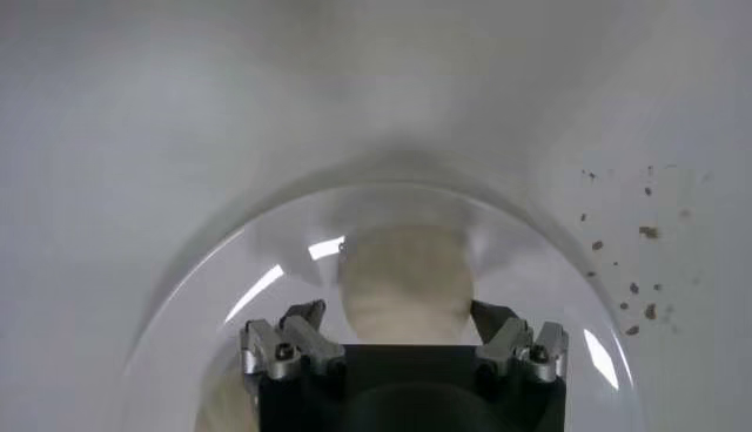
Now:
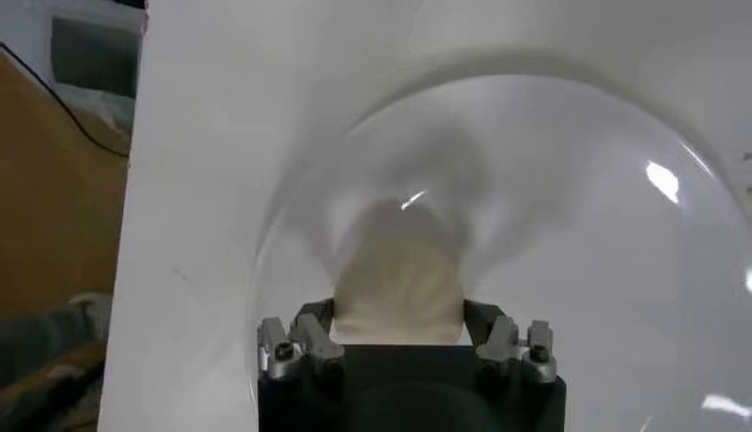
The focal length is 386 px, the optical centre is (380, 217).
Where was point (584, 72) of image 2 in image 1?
[420, 165]
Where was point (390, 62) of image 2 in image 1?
[237, 184]
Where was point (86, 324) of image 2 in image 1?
out of view
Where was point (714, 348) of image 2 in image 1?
[601, 404]
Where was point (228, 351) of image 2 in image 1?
out of view
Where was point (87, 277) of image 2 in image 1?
out of view
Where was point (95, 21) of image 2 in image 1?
out of view
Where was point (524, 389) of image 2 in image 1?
on the gripper
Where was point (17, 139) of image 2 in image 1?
out of view
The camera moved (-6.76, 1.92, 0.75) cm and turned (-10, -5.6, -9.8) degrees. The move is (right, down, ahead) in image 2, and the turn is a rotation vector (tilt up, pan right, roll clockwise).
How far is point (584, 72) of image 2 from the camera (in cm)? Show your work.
In image 1: (420, 165)
Lens distortion: small
Without the rotation = (420, 165) rotated by (10, 5.6, 9.8) degrees = (476, 104)
Shift in x = 476 - 584 = -108 px
Pixels from centre = 476 - 380 = 96 px
Depth = (focal length · move right - pixels from centre · move ahead) / shift = (386 · (-6.76) - 96 · 0.75) / (-108) = (-2609.36 - 72) / (-108) = -2681.36 / (-108) = 24.8 cm
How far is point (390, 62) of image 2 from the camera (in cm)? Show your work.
In image 1: (237, 184)
Lens distortion: small
Without the rotation = (237, 184) rotated by (10, 5.6, 9.8) degrees = (288, 96)
Shift in x = 288 - 390 = -102 px
Pixels from centre = 288 - 380 = -92 px
Depth = (focal length · move right - pixels from centre · move ahead) / shift = (386 · (-6.76) - (-92) · 0.75) / (-102) = (-2609.36 - (-69)) / (-102) = -2540.36 / (-102) = 24.9 cm
